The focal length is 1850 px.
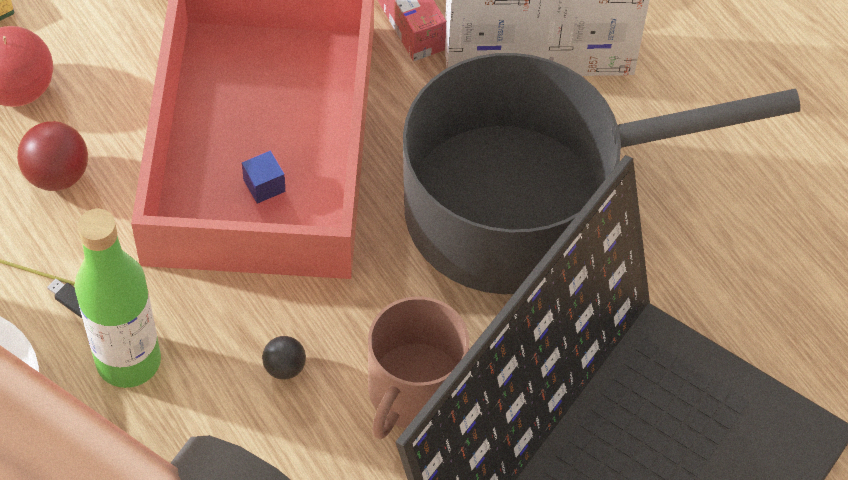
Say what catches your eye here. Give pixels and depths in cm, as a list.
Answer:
- ball [284,357]: 165.6 cm

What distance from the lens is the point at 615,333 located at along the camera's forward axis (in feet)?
5.53

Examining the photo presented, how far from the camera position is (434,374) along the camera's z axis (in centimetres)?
168.9

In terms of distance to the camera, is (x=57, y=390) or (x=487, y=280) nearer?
(x=57, y=390)

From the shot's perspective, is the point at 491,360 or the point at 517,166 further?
the point at 517,166

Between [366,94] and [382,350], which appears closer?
[382,350]

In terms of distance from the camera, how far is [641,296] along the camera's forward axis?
5.586 ft

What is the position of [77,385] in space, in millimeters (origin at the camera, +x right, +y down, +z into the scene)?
(-314, 132, 1679)

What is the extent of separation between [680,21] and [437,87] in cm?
32.0

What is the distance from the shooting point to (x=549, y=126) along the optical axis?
1.82 m

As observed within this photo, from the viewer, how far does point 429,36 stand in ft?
6.09

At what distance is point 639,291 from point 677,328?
0.05m

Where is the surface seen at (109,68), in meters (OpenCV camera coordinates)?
(-0.317, -0.173, 1.867)

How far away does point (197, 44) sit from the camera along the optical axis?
6.175ft

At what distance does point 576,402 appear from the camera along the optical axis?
5.475 feet

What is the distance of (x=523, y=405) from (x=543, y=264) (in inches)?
5.44

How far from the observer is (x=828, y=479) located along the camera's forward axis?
164.8cm

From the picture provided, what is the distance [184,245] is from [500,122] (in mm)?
343
